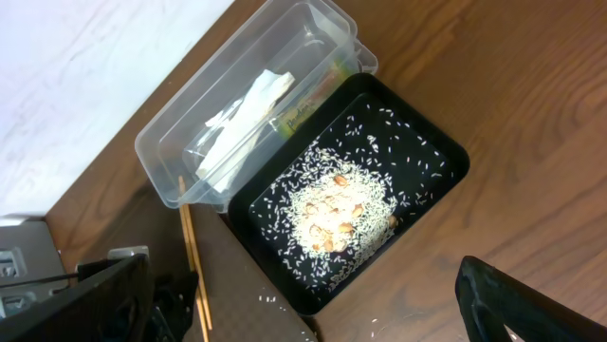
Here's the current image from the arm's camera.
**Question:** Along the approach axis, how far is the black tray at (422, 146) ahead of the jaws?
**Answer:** 0.293 m

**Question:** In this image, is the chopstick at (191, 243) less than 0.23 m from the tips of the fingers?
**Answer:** no

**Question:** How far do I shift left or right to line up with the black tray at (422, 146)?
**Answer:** 0.151 m right

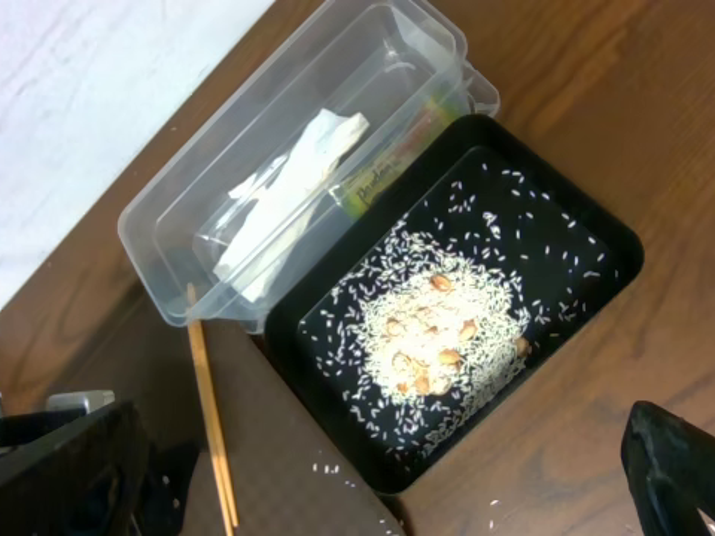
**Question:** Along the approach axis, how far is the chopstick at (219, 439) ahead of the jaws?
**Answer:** 0.278 m

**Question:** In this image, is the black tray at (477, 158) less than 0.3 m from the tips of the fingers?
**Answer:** no

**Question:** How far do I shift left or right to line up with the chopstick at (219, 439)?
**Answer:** 0.154 m left

